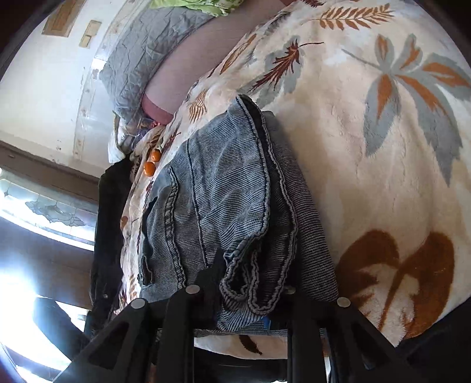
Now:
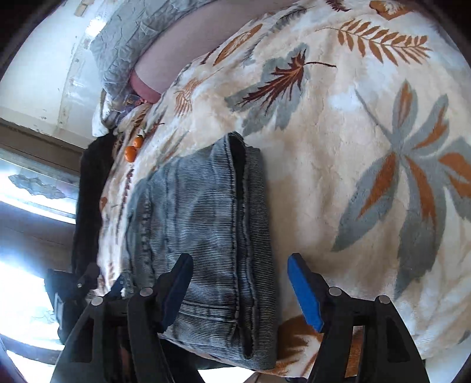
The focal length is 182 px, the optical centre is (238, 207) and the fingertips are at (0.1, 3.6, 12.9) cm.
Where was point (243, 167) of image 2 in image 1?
[260, 118]
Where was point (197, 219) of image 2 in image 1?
[225, 169]
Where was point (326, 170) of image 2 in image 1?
[337, 102]
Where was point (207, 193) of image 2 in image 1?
[230, 144]
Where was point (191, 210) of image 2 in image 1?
[218, 166]
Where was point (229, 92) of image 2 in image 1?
[239, 85]
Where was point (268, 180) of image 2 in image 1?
[287, 129]
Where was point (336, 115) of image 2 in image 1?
[332, 68]
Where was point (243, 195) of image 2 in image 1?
[265, 134]
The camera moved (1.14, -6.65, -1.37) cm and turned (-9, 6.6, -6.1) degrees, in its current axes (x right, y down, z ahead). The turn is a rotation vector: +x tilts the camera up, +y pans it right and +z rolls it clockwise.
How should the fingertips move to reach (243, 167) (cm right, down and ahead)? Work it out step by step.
Same point in image 1: (260, 118)
Lens distortion: too large to triangulate
Depth by eye ~ 14.4 cm
Right of the camera = (x - centre x) * depth / focal length = (243 - 238) * 14.4 / 182 = 0.4 cm
Down from the camera = (y - centre y) * depth / focal length = (167 - 207) * 14.4 / 182 = -3.2 cm
Offset = (right, down, depth) - fingertips = (0.4, -3.2, 14.4) - (0.1, 3.6, 12.9) = (0.3, -6.8, 1.5) cm
Would the fingertips close on that exact spot? no
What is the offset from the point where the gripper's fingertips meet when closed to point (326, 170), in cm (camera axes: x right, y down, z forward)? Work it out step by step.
Same point in image 1: (337, 102)
Lens distortion: too large to triangulate
Depth by eye ~ 12.0 cm
Right of the camera ~ 6.5 cm
Down from the camera ~ -2.7 cm
Offset = (right, down, depth) - fingertips = (6.5, -2.7, 12.0) - (0.1, 3.6, 12.9) = (6.4, -6.3, -0.9) cm
Would the fingertips close on that exact spot? no
